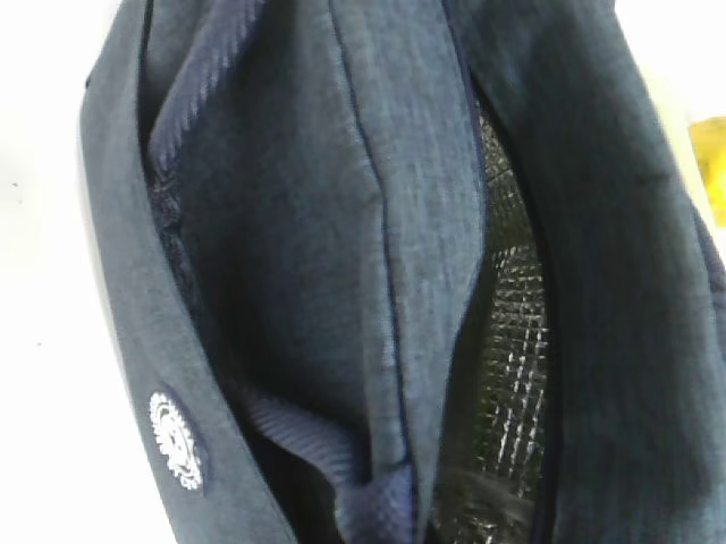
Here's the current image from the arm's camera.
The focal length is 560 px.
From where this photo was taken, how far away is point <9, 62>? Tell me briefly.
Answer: 248 millimetres from the camera.
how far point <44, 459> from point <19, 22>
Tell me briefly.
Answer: ~193 millimetres
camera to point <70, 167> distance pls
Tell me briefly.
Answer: Approximately 251 millimetres.
